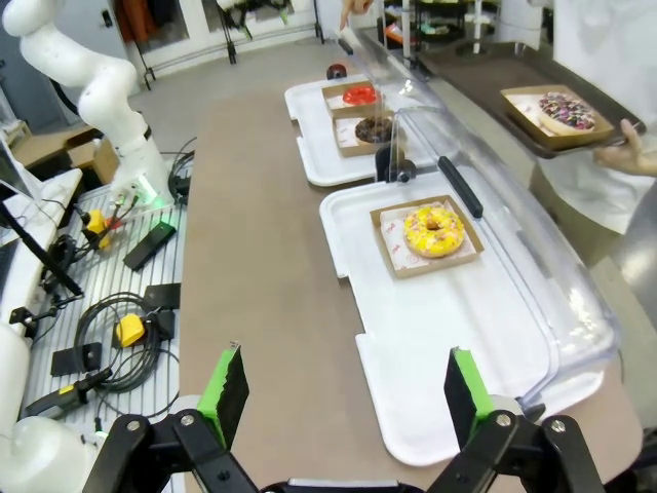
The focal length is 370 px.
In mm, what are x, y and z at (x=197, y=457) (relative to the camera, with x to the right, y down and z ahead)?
(-32, 50, 79)

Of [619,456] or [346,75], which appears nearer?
[619,456]

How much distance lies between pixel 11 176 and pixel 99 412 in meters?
0.74

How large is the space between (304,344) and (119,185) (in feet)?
2.47

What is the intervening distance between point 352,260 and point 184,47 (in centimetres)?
401.4

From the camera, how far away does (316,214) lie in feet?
2.17

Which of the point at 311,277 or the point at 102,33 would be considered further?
the point at 102,33

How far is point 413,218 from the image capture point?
0.58 meters

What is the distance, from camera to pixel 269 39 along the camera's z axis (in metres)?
3.58

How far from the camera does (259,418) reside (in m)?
0.44

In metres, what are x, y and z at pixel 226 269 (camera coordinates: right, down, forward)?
(-0.171, 0.024, 0.605)

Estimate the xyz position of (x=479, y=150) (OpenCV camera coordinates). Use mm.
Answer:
(191, -133, 435)

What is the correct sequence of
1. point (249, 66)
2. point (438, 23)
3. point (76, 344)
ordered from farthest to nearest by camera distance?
point (249, 66), point (438, 23), point (76, 344)

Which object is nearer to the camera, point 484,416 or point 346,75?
point 484,416

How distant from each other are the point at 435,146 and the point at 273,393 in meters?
0.38

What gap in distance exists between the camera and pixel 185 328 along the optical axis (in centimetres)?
54.2

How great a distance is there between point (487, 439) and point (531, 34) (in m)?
3.42

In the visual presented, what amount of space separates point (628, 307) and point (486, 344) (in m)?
1.40

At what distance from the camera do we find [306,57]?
325.6cm

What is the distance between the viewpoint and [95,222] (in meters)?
0.85

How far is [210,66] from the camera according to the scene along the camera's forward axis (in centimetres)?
348.0

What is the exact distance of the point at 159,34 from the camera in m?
3.25

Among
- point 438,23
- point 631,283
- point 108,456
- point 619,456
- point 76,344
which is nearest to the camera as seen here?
point 108,456
